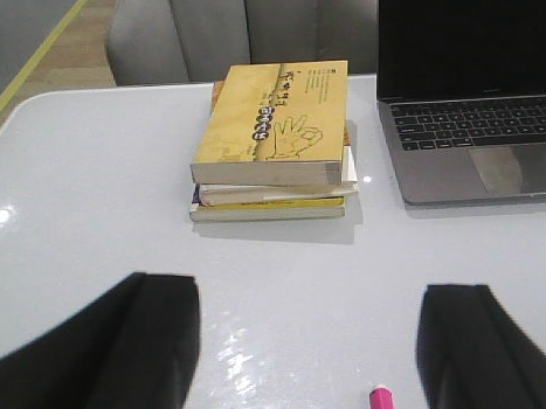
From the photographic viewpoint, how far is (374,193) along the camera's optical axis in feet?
1.94

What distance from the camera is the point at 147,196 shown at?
616 millimetres

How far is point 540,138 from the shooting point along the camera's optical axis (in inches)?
24.82

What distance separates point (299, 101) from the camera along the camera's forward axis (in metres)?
0.62

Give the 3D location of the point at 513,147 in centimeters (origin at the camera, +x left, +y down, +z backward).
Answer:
(-26.7, -6.3, -62.0)

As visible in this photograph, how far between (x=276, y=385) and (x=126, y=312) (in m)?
0.35

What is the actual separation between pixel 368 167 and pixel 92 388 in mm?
565

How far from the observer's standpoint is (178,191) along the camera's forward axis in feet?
2.03

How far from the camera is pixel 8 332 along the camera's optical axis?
19.29 inches

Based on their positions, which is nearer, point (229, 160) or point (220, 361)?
point (220, 361)

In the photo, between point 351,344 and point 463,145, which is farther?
point 463,145

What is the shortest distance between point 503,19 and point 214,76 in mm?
548

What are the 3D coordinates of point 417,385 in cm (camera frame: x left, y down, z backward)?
(-10.5, 13.1, -41.6)

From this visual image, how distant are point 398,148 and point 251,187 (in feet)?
0.60

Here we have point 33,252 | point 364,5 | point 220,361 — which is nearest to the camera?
point 220,361

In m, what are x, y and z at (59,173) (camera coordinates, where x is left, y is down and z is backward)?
(0.237, -0.035, -0.660)

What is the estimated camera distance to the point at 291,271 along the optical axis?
1.687ft

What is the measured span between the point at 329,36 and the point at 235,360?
72.6 centimetres

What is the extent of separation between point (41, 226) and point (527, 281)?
462mm

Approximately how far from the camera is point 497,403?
7.6 cm

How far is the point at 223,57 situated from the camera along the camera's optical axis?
105.1 centimetres

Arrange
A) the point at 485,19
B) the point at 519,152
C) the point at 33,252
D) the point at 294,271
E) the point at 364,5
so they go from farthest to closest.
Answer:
the point at 364,5 → the point at 485,19 → the point at 519,152 → the point at 33,252 → the point at 294,271

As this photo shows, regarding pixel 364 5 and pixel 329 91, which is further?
pixel 364 5
